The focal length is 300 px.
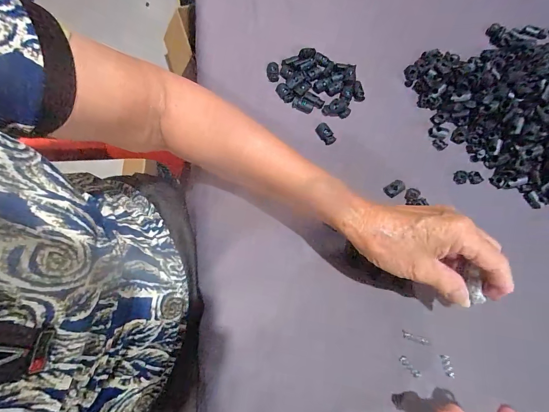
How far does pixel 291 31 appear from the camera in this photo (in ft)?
3.20

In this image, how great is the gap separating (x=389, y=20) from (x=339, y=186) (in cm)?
76.2

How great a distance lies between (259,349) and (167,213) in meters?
0.20

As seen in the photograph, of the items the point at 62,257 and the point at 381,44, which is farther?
the point at 381,44

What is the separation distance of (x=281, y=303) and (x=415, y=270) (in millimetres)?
126

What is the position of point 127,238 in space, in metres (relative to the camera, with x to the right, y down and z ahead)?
(-0.154, 0.034, 0.311)

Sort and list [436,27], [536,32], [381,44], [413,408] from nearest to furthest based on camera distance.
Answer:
[413,408] < [536,32] < [436,27] < [381,44]

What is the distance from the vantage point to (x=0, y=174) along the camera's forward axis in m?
0.17

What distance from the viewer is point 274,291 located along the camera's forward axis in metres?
0.30

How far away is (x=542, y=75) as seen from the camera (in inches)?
14.95

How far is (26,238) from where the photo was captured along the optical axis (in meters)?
0.18

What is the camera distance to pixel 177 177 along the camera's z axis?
1.374ft

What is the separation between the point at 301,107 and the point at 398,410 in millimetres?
337

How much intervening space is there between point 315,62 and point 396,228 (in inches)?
11.27

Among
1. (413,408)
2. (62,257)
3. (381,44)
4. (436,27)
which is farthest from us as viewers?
(381,44)

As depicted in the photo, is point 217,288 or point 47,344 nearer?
point 47,344

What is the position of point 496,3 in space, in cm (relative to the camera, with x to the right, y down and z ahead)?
(45.7, -41.6, 62.2)

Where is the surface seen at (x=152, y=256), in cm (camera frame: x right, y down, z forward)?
(-13.3, 5.5, 32.5)

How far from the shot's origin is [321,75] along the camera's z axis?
1.355 ft

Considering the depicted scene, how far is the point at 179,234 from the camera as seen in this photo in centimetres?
38.1

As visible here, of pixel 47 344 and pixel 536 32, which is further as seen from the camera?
pixel 536 32

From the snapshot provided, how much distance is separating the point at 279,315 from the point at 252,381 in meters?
0.06

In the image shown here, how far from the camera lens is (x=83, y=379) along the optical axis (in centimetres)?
23.1
